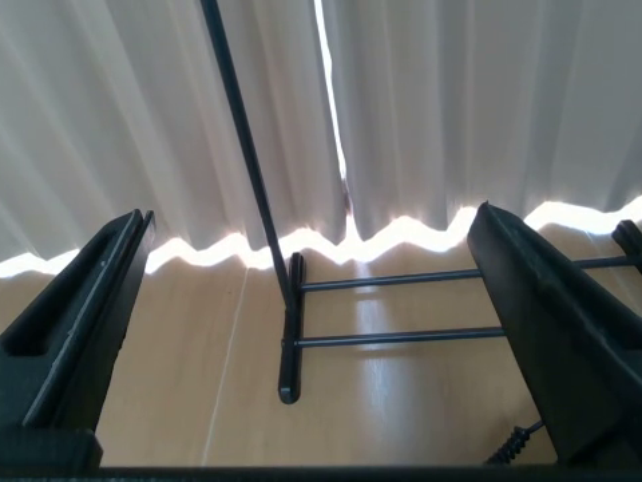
Depth check: is the spot at pixel x=626, y=54 in front of the spot at pixel x=639, y=247 from the camera's point of view? True or false?
True
Depth check: is the spot at pixel x=401, y=22 in front of the spot at pixel x=542, y=185 from the camera's point of view? True or false?
True
Depth check: is the spot at pixel x=153, y=455 in front of the spot at pixel x=103, y=188 from the camera's point of view? True or false?
True
Taking depth into account, what's the distance between the spot at pixel x=542, y=185 and the spot at pixel x=401, y=22 in cm?
52.8cm
